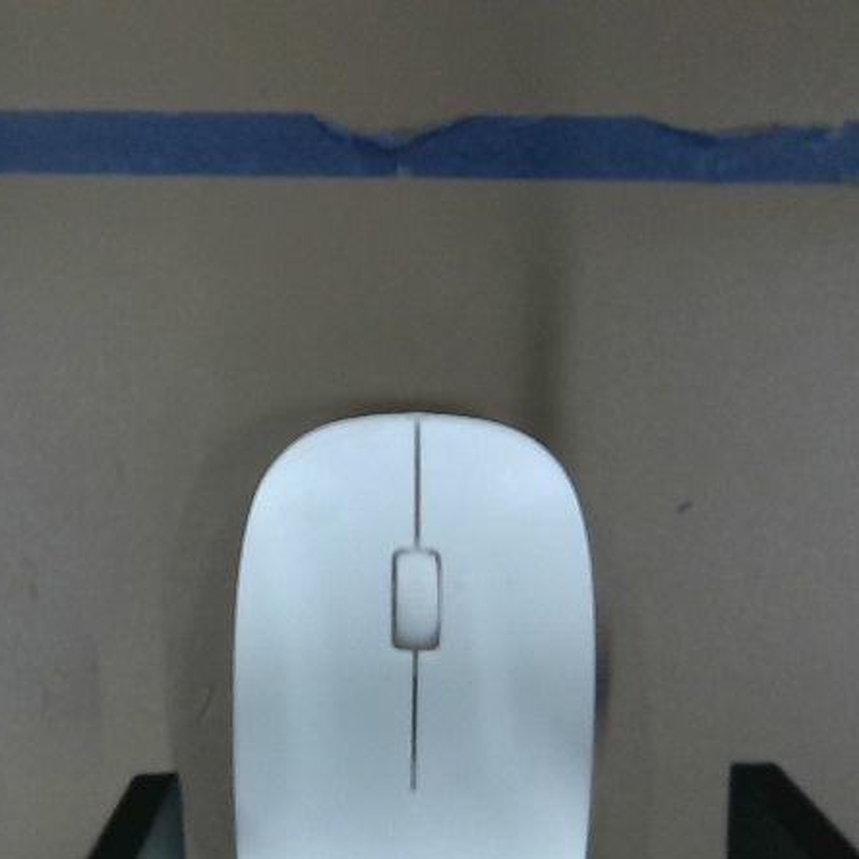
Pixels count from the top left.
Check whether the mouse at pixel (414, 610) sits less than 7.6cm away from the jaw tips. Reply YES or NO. YES
